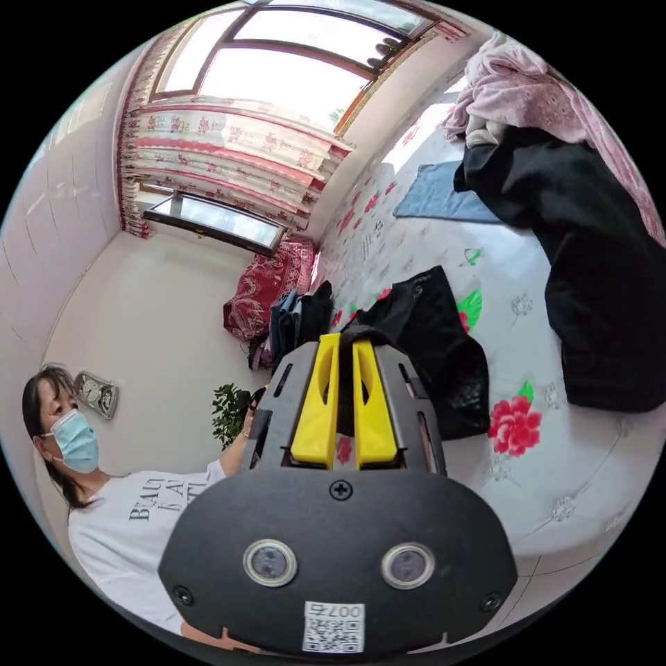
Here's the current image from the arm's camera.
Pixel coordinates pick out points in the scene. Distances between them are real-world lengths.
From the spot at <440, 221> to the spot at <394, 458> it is 601 millimetres.
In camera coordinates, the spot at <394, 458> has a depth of 58 millimetres.
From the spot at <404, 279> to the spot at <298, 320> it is 528 millimetres.
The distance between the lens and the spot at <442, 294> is 358 millimetres.
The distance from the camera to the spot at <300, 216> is 1681 millimetres.
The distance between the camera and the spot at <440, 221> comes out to 437 millimetres.
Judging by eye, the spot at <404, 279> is 525 millimetres from the camera.
